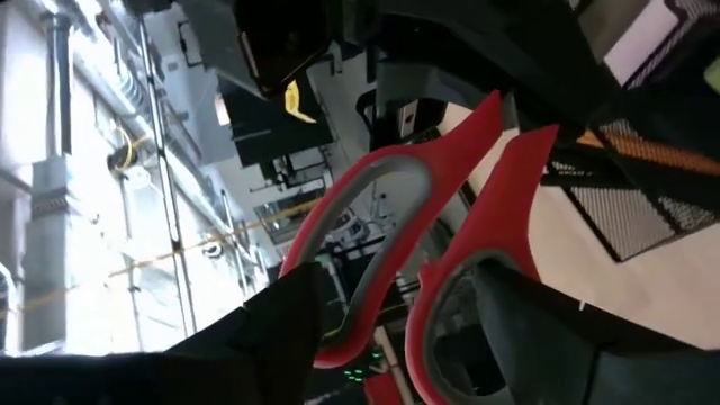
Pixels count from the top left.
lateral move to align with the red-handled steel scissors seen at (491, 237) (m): right: 0.028
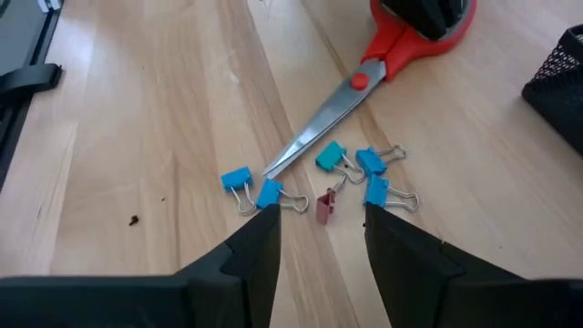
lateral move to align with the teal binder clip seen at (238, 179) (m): left: 0.039
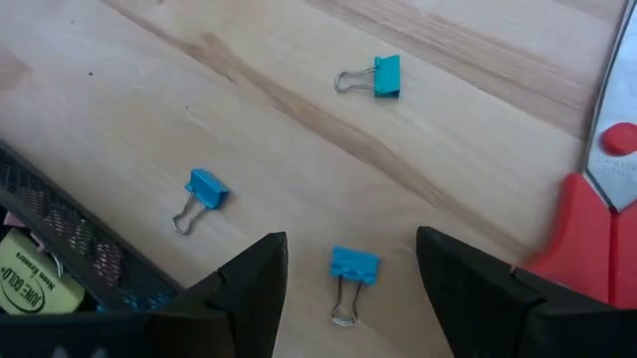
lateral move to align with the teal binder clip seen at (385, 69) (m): right: 0.017
